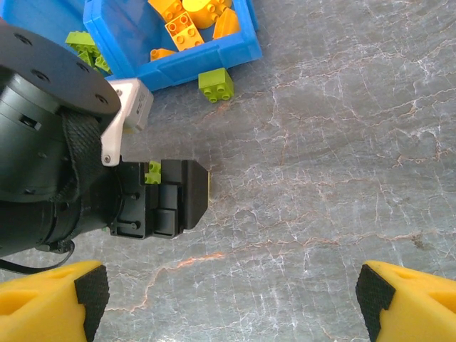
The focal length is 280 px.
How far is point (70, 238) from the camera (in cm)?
18.0
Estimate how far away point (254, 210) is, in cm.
28.6
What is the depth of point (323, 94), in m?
0.295
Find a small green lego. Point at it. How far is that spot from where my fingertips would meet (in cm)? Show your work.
Where the fingertips would meet: at (232, 273), depth ≈ 9.3 cm
Small green lego: at (216, 84), depth ≈ 30.7 cm
Forward = object depth - fingertip depth = 30.7 - 9.3 = 21.4 cm
Right of the fingertips ≈ -1.6 cm
Down from the fingertips ≈ -12.8 cm
Straight-line distance = sqrt(forward^2 + right^2 + down^2) = sqrt(21.4^2 + (-1.6)^2 + (-12.8)^2) = 25.0 cm
